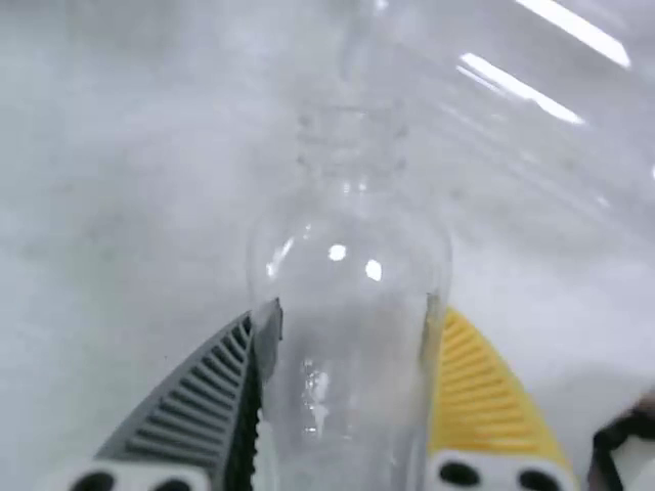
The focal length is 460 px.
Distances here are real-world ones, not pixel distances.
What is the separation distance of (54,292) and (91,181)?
0.153ft

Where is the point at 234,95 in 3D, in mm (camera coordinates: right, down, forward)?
(-28, -46, 139)

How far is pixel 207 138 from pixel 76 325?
89mm

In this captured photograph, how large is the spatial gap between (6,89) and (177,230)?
2.70 inches

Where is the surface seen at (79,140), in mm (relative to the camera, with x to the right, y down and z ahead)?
(-81, -34, 150)

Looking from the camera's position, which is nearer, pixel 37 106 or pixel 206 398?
pixel 206 398

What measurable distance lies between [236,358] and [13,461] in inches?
6.60

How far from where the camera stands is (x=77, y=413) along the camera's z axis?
18.8 centimetres

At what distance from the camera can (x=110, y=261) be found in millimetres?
162

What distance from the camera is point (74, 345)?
0.176 metres

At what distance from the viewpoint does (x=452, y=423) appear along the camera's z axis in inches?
3.52

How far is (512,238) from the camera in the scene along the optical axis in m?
0.147

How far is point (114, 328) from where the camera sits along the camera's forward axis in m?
0.171

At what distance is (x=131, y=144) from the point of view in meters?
0.148

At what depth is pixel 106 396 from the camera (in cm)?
18.3

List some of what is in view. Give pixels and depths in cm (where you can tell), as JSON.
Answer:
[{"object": "clear bottle", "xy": [348, 247]}, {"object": "white tabletop", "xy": [114, 174], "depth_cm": 15.2}]

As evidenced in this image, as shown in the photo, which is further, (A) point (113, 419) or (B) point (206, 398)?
(A) point (113, 419)

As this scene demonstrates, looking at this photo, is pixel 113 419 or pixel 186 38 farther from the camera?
pixel 113 419
